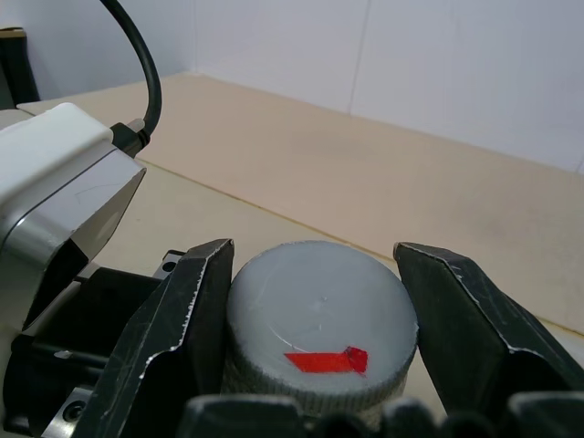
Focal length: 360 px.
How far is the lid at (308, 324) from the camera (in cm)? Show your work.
True span ≈ 4.3 cm
Opposite edges: (227, 305), (415, 350)
Apparent span = √((415 − 227)² + (350 − 305)²) = 193 px
Distance = focal length × true span ÷ apparent span = 360 × 4.3 ÷ 193 = 8.0 cm
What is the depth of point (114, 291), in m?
0.130
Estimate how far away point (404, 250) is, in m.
0.098
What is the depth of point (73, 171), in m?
0.089
